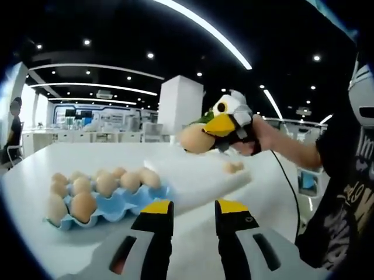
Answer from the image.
### I'm trying to figure out if the white tray at (x=192, y=175) or the blue egg tray at (x=126, y=201) is closer to the camera. Which?
blue egg tray

### I need to know if the surface at (x=271, y=179) is closer than 0.2 m to the camera.
no

### Which one is more distant from the lens: the surface at (x=204, y=219) or the surface at (x=193, y=88)?
surface at (x=193, y=88)

### Between the blue egg tray at (x=126, y=201) and the white tray at (x=192, y=175), what's the distance, in meters?
0.187

### Estimate depth: the surface at (x=150, y=79). [meters]
4.041

### farther from camera: the surface at (x=264, y=172) or the surface at (x=251, y=219)?
surface at (x=264, y=172)

### How far into the scene is the surface at (x=235, y=128), counting from the camera, in meters?
0.171

